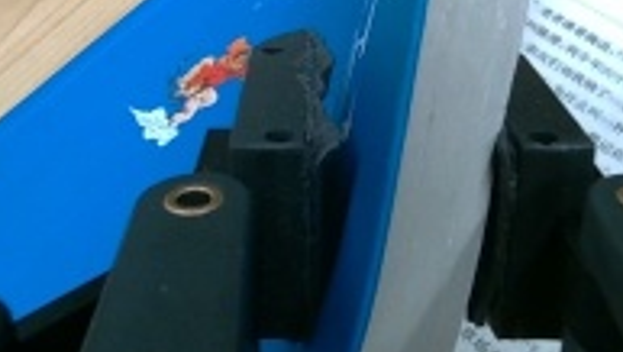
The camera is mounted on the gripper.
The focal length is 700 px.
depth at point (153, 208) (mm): 75
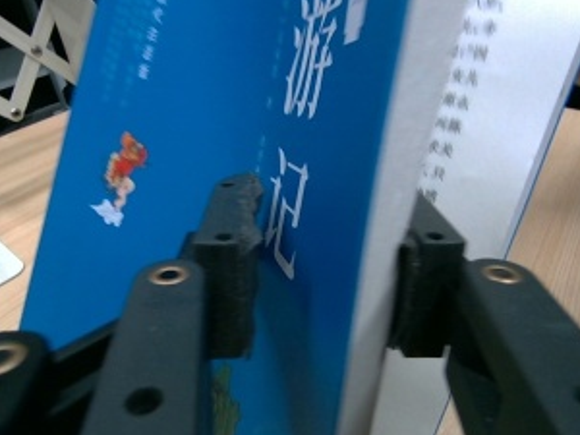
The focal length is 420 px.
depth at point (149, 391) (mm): 52
